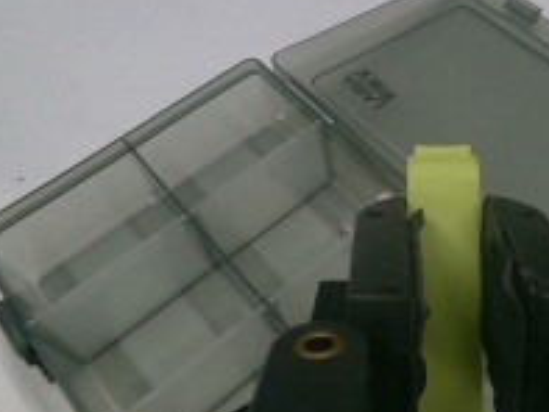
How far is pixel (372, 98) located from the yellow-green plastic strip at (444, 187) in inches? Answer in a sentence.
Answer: The distance from pixel (372, 98) to the yellow-green plastic strip at (444, 187) is 7.7 inches.
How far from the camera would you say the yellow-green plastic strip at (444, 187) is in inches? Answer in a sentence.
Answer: The distance between the camera and the yellow-green plastic strip at (444, 187) comes out to 3.4 inches.
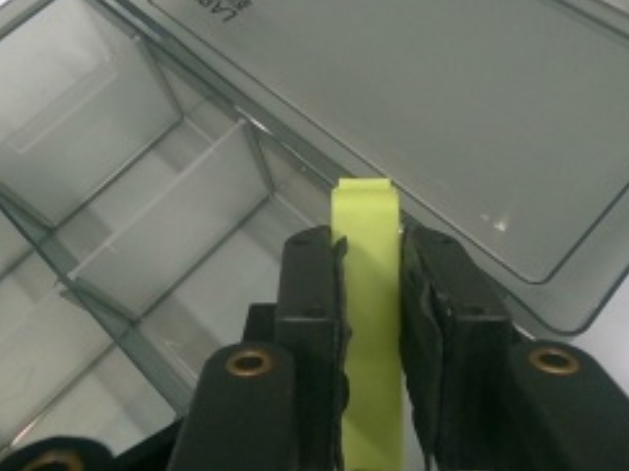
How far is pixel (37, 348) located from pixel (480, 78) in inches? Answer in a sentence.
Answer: The distance from pixel (37, 348) to pixel (480, 78) is 6.3 inches.
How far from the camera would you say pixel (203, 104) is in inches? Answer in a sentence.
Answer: The distance between the camera and pixel (203, 104) comes out to 8.0 inches.
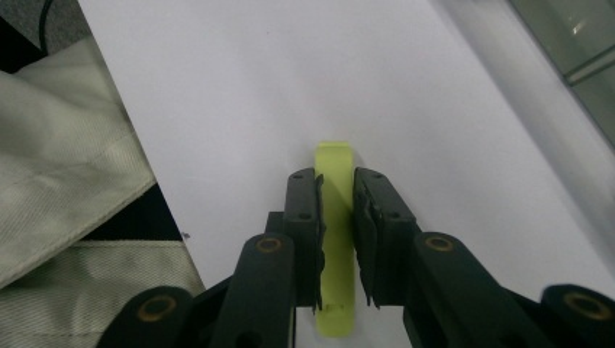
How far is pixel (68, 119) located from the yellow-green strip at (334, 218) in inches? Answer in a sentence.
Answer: The distance from pixel (68, 119) to the yellow-green strip at (334, 218) is 6.7 inches.
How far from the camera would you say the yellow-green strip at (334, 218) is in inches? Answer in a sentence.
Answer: The distance between the camera and the yellow-green strip at (334, 218) comes out to 3.6 inches.
